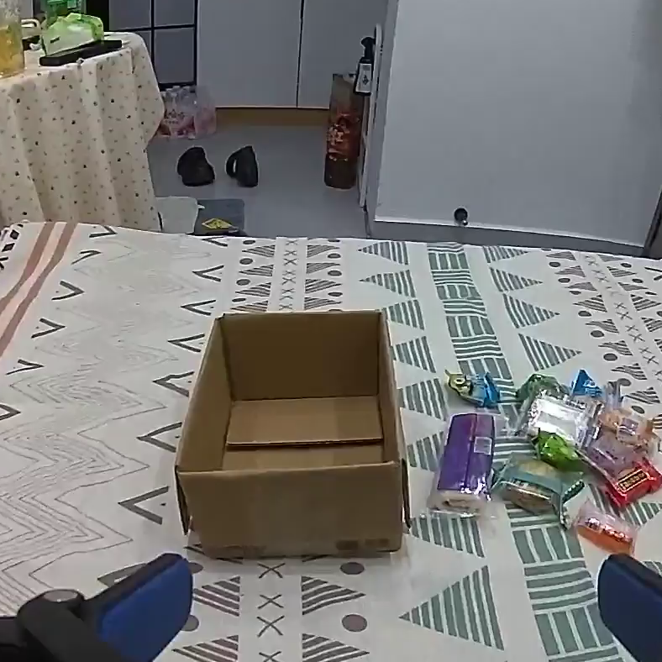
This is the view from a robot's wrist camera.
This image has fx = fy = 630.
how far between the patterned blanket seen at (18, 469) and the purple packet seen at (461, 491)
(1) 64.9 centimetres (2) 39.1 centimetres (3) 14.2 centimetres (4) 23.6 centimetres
2
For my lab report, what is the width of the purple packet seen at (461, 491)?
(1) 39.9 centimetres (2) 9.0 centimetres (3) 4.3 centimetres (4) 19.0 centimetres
3
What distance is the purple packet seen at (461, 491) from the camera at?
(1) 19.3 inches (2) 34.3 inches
1
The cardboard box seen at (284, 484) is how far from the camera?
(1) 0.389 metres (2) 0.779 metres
1
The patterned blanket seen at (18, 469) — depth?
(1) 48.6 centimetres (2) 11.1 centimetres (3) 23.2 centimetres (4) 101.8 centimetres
1
